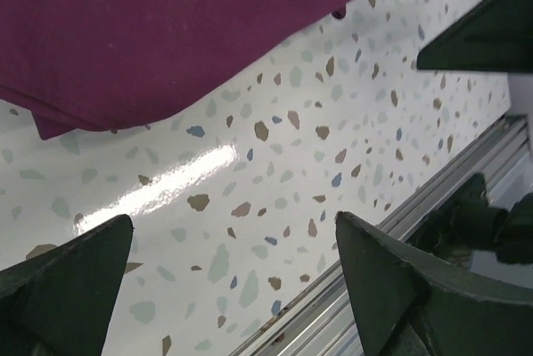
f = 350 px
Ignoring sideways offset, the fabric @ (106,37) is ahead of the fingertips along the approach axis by 145 mm.
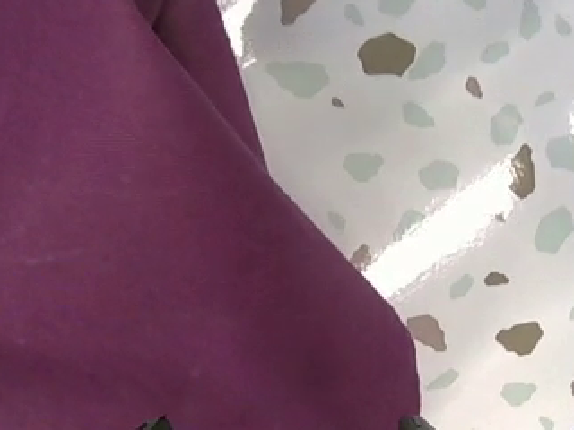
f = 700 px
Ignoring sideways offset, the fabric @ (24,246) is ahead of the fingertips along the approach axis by 61 mm.
